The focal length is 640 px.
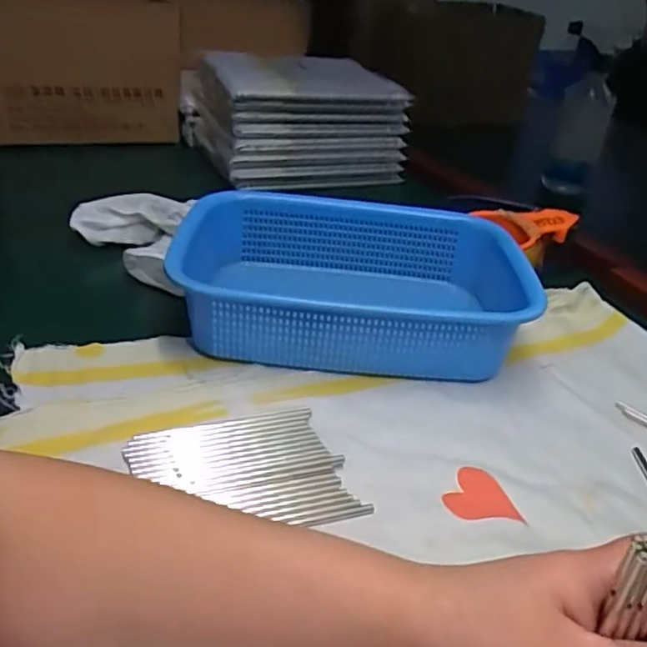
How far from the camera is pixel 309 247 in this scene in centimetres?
62.8

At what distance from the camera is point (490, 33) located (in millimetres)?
1012

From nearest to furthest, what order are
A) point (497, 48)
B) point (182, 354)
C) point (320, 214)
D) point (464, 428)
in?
point (464, 428) < point (182, 354) < point (320, 214) < point (497, 48)

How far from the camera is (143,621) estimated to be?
0.859ft

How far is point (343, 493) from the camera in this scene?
38.6cm

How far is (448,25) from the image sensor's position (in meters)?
1.023

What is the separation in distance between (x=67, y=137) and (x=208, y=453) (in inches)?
25.51

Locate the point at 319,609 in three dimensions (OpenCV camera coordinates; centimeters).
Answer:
(-0.2, 11.6, 25.8)

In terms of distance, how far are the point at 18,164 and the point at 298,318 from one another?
0.626 m

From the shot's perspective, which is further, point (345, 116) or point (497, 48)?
point (497, 48)

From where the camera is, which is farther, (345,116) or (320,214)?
(345,116)

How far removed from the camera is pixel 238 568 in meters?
0.264

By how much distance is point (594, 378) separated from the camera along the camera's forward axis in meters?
0.512

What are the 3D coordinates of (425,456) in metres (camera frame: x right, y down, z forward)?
(0.067, 0.088, 0.419)

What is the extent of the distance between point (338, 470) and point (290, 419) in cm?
5.5

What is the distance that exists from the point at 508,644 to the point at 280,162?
2.236 ft

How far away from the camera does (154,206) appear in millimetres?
641

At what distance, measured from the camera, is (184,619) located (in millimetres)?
262

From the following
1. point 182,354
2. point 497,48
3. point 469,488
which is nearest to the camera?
point 469,488

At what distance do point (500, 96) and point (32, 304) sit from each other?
31.71 inches

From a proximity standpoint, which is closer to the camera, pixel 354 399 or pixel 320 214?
pixel 354 399

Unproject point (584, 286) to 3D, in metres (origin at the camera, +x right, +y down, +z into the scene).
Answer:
(0.251, -0.036, 0.612)

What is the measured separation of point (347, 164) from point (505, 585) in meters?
0.687
